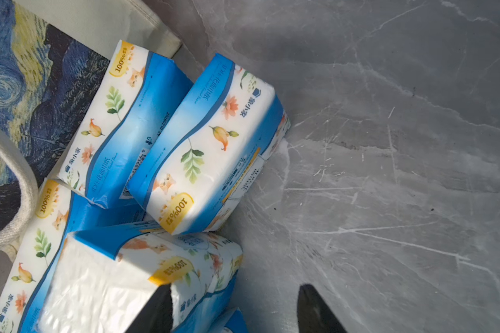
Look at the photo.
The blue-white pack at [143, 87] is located 0.18m from the end effector's fingertips.
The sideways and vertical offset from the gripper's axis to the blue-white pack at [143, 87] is 0.08m to the left and 0.03m up.
